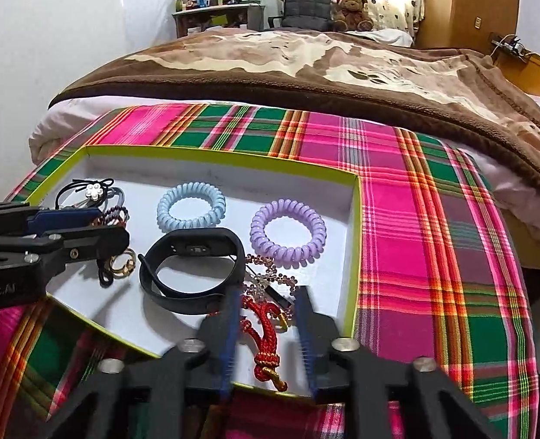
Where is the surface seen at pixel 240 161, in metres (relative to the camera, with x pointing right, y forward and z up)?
(-0.023, 0.206, 0.045)

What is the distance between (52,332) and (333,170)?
9.24 inches

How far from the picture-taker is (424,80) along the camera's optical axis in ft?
2.671

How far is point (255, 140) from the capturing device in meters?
0.283

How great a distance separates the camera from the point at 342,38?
1314 mm

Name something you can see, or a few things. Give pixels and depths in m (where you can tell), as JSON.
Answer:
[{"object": "twisted red cord", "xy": [267, 338]}, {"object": "pink-and-green plaid cloth", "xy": [419, 219], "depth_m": 0.197}, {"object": "sparkly chain", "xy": [267, 273]}]

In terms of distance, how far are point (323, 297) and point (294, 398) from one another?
0.234 ft

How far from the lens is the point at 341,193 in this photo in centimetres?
19.2

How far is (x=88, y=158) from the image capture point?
9.49 inches

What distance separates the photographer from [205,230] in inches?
6.22

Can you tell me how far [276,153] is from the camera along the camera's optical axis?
26.4cm

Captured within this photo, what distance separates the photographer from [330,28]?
1.811 m

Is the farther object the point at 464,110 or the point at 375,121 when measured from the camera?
the point at 464,110

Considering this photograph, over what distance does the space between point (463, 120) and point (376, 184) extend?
332 mm

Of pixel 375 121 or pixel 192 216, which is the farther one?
pixel 375 121

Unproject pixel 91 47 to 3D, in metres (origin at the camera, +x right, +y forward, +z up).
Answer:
(-1.125, 1.141, 1.107)

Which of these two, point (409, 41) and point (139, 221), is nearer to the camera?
point (139, 221)

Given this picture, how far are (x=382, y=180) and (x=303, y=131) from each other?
0.110m
